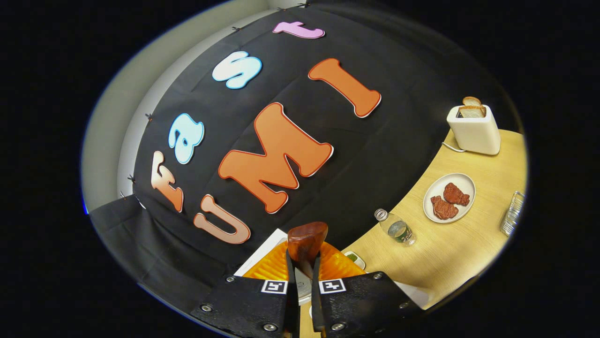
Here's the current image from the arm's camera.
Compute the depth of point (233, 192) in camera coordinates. Depth: 22.0in.
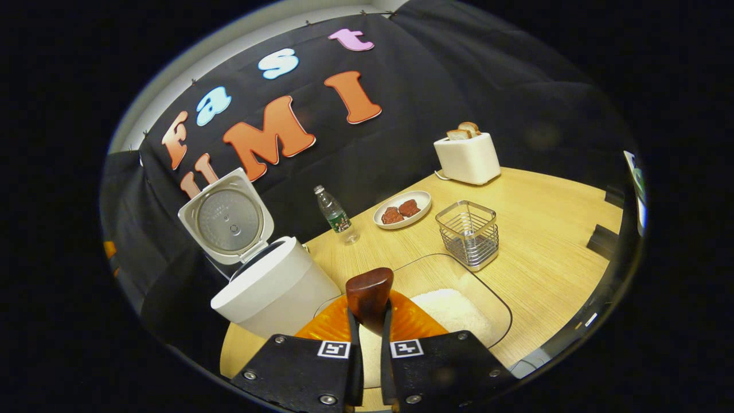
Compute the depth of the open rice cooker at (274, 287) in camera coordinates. Depth: 8.6in.
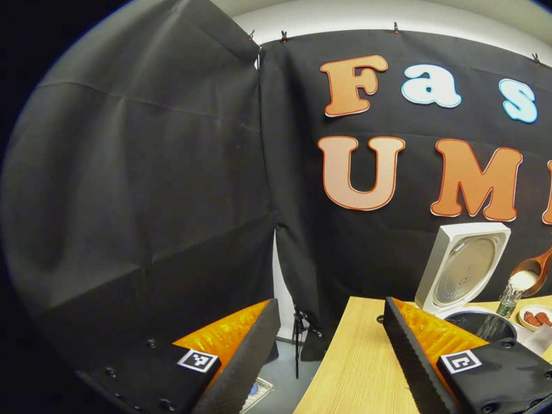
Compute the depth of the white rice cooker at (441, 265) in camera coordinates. Depth: 12.3in.
